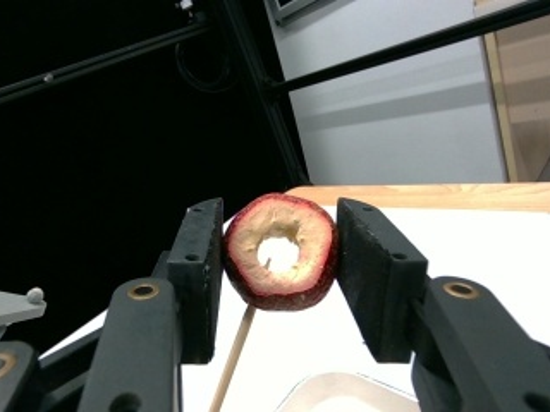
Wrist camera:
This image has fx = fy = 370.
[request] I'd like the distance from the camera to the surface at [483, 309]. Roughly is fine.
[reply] 7 centimetres
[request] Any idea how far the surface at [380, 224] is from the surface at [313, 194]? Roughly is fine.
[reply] 53 centimetres
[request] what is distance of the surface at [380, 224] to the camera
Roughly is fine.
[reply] 9 centimetres
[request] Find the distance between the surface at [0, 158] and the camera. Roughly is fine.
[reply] 99 centimetres
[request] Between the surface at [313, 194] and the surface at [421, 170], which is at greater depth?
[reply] the surface at [421, 170]
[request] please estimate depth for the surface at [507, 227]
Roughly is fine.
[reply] 34 centimetres
